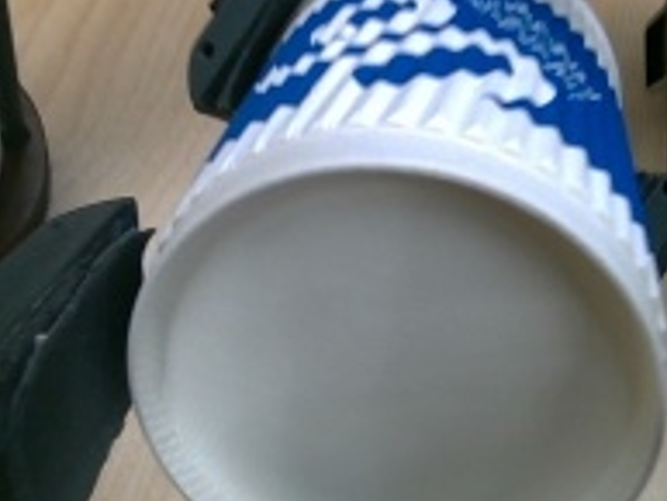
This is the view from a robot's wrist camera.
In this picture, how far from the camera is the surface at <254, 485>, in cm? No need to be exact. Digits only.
8
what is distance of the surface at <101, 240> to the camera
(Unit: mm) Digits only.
84
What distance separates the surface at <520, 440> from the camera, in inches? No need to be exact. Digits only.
3
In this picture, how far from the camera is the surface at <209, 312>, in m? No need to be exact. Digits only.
0.07
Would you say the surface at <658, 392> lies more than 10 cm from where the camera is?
nope
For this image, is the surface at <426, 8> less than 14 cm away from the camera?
yep
